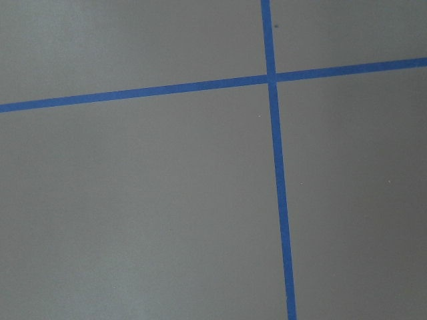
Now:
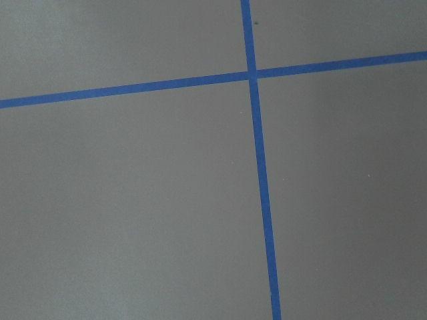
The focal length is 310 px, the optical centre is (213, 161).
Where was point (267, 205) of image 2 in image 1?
[285, 209]
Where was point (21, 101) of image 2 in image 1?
[45, 102]
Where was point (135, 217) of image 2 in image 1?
[153, 217]
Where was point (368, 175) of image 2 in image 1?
[389, 181]
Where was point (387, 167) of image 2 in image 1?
[409, 173]
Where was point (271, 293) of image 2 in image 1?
[287, 297]
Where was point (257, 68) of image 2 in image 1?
[277, 71]
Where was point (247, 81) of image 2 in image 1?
[266, 84]
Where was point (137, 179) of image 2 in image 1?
[155, 180]
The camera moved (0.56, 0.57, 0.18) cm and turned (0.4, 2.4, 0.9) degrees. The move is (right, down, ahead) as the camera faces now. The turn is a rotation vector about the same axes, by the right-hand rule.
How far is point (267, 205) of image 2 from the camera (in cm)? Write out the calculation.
Same point in image 1: (285, 209)
Lens distortion: small
Corrected for the turn = (285, 209) rotated by (-0.4, -2.4, -0.9) degrees = (272, 210)
Shift in x = 272 - 267 = 5 px, too small to triangulate
Depth by eye ≈ 36.7 cm
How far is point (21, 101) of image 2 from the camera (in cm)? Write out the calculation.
Same point in image 1: (45, 102)
Lens distortion: small
Corrected for the turn = (45, 102) rotated by (-0.4, -2.4, -0.9) degrees = (27, 106)
Shift in x = 27 - 21 = 6 px, too small to triangulate
Depth by eye ≈ 37.9 cm
